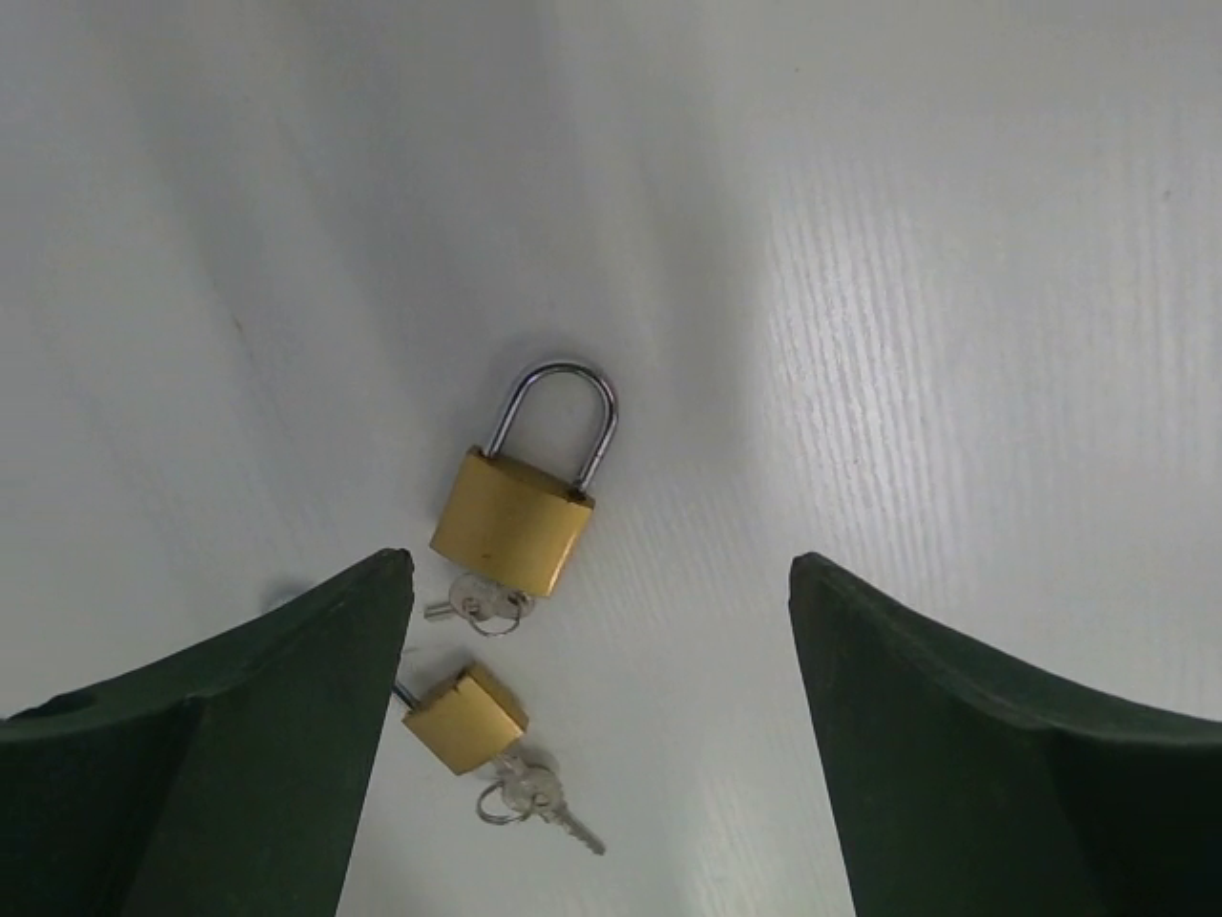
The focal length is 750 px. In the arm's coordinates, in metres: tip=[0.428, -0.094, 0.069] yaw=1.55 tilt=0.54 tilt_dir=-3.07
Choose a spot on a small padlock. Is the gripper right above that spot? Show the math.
Small padlock: at (510, 524)
Where the gripper would land: (613, 467)
Error right in the image ≈ -0.027 m
Error up in the image ≈ -0.013 m
Image right, in the arm's axes = (cos(yaw), sin(yaw)) = (cos(1.55), sin(1.55)) = (0.021, 1.000)
Image up, in the arm's axes = (-sin(yaw), cos(yaw)) = (-1.000, 0.021)
Move = error right * image right + error up * image up = -0.027 * (0.021, 1.000) + (-0.013) * (-1.000, 0.021) = (0.012, -0.027) m
Target = tip + move = (0.428, -0.094) + (0.012, -0.027) = (0.440, -0.121) m
Distance to move = sqrt(0.012^2 + (-0.027)^2) = 0.030 m
Lined up (within 0.02 m)? 0.030 >= 0.02, so no
